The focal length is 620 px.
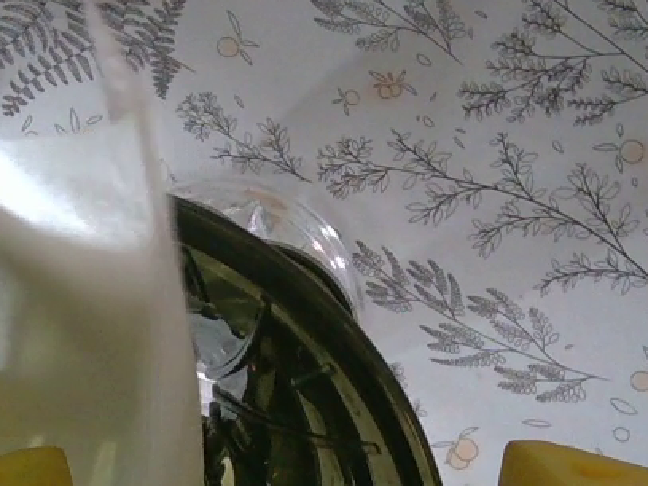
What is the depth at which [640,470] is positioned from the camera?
8.2cm

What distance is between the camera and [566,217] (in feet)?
0.809

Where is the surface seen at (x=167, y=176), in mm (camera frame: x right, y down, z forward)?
(-62, -27, 244)

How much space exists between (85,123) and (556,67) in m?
0.185

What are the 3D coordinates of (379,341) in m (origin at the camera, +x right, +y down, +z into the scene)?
(0.022, 0.039, 0.250)

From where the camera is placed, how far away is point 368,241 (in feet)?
0.810

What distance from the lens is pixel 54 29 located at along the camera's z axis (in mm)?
238

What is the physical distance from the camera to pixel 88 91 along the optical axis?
241 mm

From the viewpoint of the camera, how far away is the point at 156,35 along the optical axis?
23.9 centimetres

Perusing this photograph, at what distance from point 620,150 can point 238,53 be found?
15.1cm

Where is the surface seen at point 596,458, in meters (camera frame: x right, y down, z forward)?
(0.037, 0.029, 0.087)

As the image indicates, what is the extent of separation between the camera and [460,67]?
241mm

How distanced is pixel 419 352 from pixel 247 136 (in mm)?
109

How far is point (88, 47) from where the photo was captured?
239mm

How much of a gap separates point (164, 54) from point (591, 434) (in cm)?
22.6

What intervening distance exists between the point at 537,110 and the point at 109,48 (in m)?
0.168

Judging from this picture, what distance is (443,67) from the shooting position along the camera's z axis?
24.1cm

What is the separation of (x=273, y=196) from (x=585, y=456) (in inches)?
6.85
